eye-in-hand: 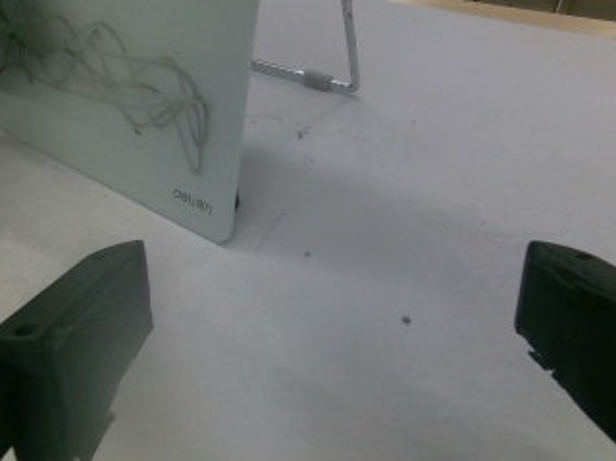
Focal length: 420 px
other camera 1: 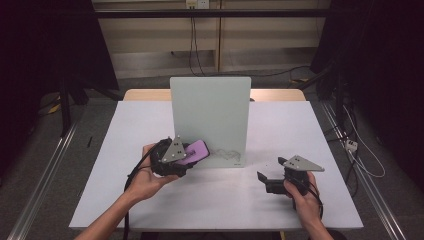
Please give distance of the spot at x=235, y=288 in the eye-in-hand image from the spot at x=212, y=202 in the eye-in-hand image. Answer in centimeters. 3.7 centimeters
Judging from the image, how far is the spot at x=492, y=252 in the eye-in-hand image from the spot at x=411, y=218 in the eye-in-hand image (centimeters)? 3.5 centimeters
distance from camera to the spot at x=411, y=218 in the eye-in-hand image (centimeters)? 18.4 centimeters
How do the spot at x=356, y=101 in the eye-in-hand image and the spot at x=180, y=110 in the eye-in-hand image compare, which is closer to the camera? the spot at x=180, y=110 in the eye-in-hand image
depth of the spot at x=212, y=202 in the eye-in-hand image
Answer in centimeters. 16.9 centimeters
